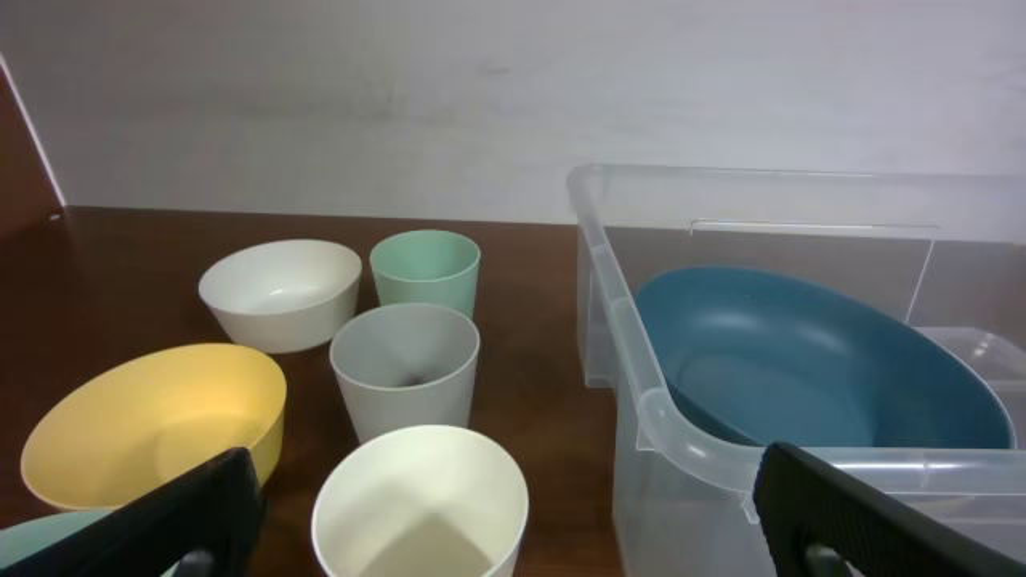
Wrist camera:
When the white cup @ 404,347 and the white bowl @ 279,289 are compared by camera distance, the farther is the white bowl.
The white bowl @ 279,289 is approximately 113mm in width.
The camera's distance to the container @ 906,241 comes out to 399mm.
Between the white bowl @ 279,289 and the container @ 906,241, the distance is 512mm.
